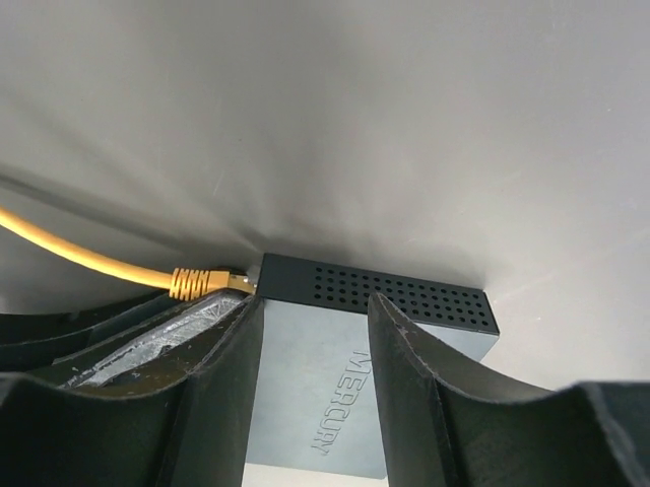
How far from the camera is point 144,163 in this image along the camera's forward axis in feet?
0.491

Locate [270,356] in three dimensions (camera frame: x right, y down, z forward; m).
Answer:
(-0.023, 0.051, 0.172)

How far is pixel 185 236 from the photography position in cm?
17.2

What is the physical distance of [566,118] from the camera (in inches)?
5.44

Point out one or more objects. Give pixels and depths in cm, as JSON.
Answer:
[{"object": "yellow plug", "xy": [208, 281], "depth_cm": 16.6}]

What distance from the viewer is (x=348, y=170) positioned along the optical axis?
5.98 inches

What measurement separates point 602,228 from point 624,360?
0.116m

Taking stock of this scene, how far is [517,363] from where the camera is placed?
0.763 feet

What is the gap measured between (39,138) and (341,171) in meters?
0.114

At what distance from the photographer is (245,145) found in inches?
5.72

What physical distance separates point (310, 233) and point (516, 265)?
98mm

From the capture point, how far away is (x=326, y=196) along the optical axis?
159 mm

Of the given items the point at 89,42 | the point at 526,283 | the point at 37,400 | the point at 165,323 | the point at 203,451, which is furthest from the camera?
the point at 526,283

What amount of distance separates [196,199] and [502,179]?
0.124 meters

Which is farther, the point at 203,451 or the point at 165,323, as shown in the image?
the point at 165,323

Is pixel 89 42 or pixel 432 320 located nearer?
pixel 89 42

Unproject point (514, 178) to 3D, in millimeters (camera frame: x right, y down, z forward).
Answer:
(77, -26, 153)

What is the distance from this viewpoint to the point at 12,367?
153 millimetres
